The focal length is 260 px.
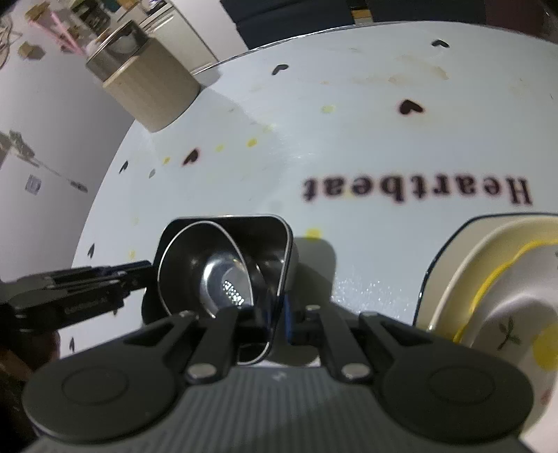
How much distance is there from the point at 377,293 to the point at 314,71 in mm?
310

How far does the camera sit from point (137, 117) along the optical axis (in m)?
0.407

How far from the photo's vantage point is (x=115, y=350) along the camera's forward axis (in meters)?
0.057

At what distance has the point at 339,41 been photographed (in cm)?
32.9

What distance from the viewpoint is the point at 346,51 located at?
1.022 ft

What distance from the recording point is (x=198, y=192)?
1.004 ft

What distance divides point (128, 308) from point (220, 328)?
28.3cm

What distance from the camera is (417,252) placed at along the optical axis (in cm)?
18.1

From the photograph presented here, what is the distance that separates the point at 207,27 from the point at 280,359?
2258 millimetres

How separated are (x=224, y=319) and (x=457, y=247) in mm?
130

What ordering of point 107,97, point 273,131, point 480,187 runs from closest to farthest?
point 480,187, point 273,131, point 107,97

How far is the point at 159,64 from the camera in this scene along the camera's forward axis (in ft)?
1.101

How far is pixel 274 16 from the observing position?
0.595 m

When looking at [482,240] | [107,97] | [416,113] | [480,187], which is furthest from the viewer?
[107,97]

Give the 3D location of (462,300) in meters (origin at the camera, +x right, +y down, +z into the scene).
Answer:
(0.094, 0.033, 0.110)

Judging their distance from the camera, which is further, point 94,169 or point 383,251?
point 94,169

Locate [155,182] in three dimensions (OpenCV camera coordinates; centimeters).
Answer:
(-19.7, -8.6, 36.4)

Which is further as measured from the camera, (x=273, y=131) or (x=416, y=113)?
(x=273, y=131)

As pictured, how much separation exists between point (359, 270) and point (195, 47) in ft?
7.869

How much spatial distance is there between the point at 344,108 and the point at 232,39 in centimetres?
202.5

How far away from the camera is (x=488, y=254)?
0.355ft

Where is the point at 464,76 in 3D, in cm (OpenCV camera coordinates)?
(22.6, -20.1, 21.6)
